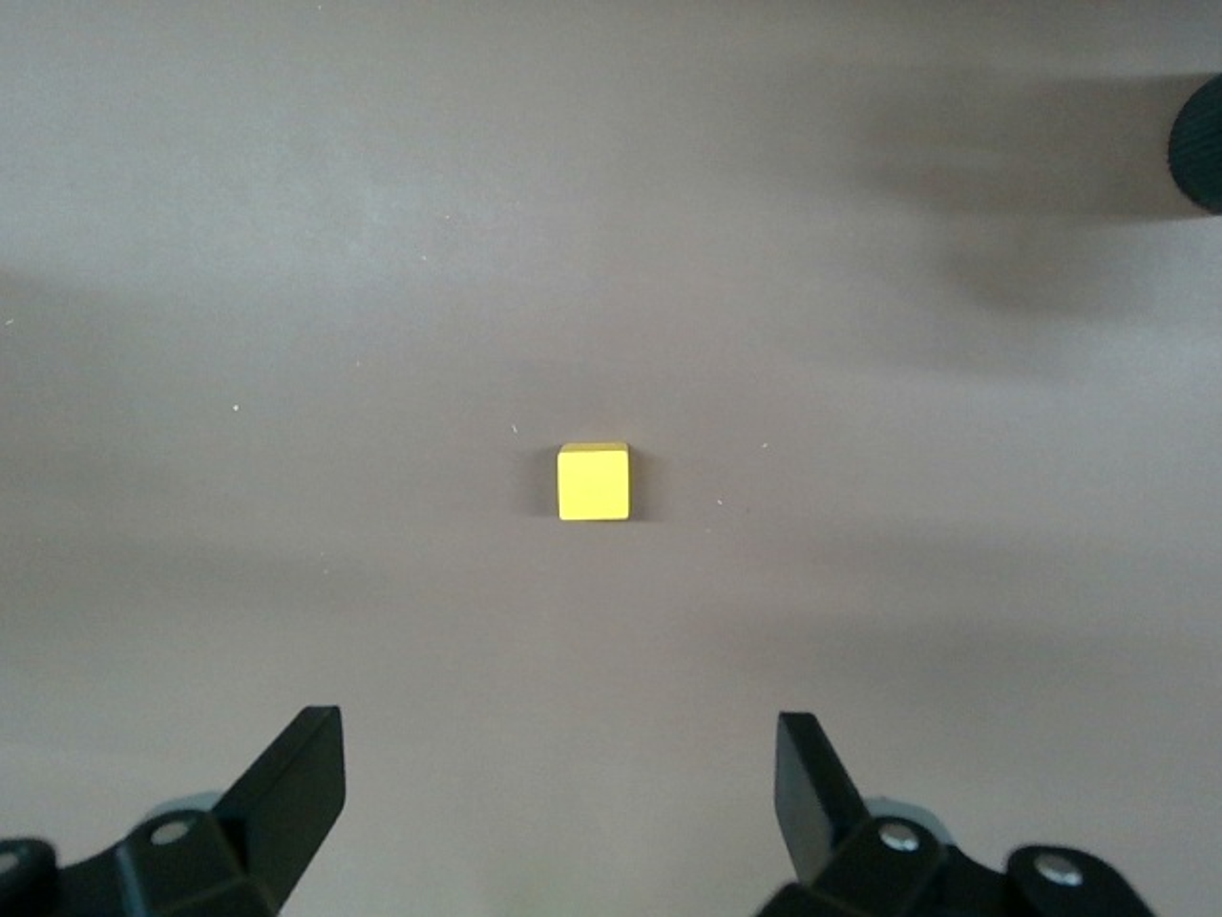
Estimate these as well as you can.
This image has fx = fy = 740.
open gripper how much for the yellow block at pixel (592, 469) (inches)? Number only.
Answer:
2.0
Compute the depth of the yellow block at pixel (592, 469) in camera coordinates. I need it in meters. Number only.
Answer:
0.523
